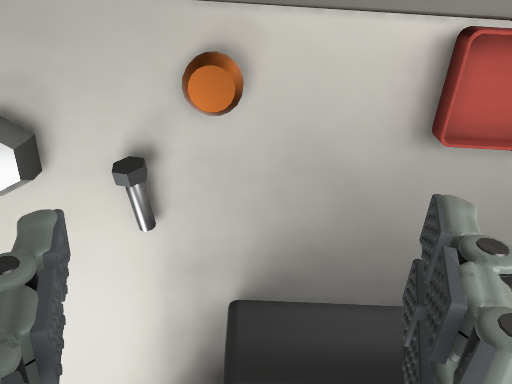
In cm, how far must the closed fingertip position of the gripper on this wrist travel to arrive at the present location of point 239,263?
28.8

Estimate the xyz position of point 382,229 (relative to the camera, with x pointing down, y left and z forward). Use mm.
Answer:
(36, -122, 408)

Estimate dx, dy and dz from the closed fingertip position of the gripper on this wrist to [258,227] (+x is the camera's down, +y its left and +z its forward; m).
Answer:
(0.017, -0.006, 0.262)

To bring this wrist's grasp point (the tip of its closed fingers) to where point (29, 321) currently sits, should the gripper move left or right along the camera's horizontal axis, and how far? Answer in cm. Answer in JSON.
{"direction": "left", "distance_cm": 4.7}

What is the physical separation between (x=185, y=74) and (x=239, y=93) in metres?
0.043

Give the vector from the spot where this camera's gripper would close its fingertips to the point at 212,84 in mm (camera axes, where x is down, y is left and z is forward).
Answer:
(-98, 29, 173)

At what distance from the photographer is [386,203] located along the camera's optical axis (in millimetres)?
394

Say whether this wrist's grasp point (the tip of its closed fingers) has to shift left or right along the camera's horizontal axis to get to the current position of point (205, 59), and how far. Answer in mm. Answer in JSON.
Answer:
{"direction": "left", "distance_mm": 34}

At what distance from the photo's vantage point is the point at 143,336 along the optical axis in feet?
1.565

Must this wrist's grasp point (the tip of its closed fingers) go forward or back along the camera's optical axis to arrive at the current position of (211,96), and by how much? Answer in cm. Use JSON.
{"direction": "forward", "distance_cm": 17.7}

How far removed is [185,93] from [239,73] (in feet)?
0.146

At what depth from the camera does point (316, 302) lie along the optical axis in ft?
1.487

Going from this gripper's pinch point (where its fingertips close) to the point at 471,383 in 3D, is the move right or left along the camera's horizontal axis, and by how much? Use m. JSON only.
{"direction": "right", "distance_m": 0.041}

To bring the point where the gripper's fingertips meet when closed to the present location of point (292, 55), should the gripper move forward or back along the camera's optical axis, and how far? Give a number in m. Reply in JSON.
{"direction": "forward", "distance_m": 0.184}

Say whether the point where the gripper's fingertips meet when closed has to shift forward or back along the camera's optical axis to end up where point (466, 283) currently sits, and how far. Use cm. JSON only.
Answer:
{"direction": "back", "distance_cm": 4.9}

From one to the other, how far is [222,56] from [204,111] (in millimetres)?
44

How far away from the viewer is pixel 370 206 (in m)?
0.396

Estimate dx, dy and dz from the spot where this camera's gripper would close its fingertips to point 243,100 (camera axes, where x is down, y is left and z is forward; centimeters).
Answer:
(-9.2, 0.6, 20.1)

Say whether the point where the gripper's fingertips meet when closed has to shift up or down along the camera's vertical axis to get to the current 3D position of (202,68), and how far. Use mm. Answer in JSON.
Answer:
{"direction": "up", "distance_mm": 108}

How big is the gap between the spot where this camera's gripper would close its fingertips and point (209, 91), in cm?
20.1
